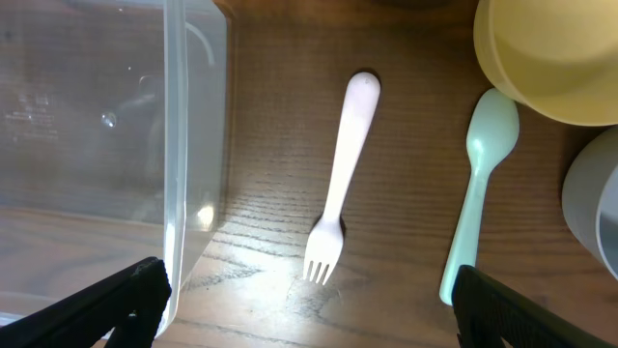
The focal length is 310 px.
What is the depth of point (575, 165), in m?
0.206
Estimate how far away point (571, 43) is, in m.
0.198
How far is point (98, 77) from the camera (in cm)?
22.1
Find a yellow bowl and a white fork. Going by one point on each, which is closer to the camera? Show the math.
Yellow bowl: pixel (550, 58), depth: about 20.0 cm
White fork: pixel (337, 184), depth: about 22.2 cm
Compare the depths: 20.0 < 22.2
Closer to the camera: yellow bowl
